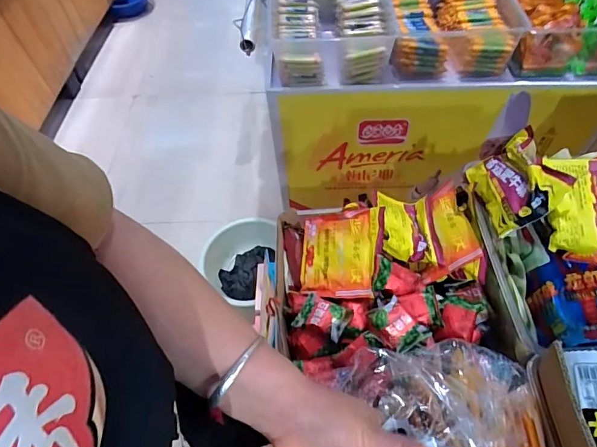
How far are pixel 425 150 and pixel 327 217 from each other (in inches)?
23.42

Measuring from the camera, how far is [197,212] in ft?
6.55

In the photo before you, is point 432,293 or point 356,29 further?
point 356,29

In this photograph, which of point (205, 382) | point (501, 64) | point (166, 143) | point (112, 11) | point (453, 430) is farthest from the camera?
point (112, 11)

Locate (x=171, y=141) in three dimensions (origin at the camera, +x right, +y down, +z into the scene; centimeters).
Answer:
(-61.9, -39.9, 200.8)

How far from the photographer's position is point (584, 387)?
35.7cm

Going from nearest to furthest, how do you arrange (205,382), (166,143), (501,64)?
(205,382) < (501,64) < (166,143)

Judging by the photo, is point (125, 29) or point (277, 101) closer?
point (277, 101)

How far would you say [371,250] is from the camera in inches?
22.86

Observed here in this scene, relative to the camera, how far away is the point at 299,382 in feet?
1.10

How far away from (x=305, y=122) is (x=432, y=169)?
403 millimetres

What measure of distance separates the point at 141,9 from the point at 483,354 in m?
2.45

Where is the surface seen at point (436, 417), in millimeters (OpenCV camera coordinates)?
(143, 201, 419)

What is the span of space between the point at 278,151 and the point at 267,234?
1.309 ft

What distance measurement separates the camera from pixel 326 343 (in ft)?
1.77

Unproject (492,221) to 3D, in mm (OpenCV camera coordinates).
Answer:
(250, -3, 513)

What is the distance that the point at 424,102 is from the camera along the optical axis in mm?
992

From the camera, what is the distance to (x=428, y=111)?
3.325 feet

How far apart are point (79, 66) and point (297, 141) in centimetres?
158.9

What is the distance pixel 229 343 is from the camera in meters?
0.34

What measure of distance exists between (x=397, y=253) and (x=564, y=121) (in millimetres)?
737

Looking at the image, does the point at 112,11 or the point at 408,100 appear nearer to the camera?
the point at 408,100

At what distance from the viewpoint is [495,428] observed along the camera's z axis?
0.40 m
